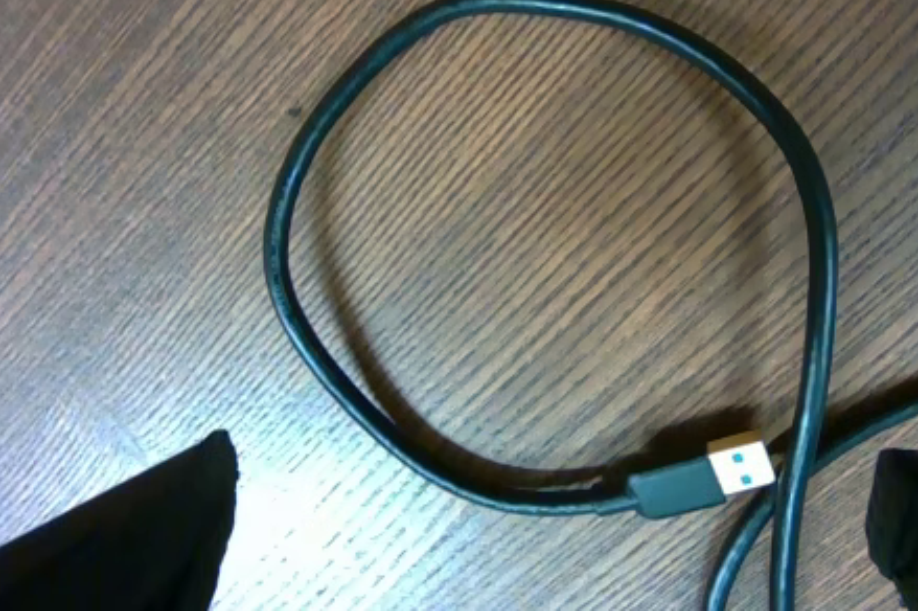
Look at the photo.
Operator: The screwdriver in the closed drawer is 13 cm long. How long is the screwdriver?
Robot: The screwdriver is 13 cm long.
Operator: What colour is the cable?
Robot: The cable is black.
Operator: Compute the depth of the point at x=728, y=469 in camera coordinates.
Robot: 14.6 cm
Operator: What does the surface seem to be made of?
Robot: Wood or wood-look laminate
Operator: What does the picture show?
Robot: A cable with a USB plug lies looped on a surface, with dark gripper parts at the edges of the view.
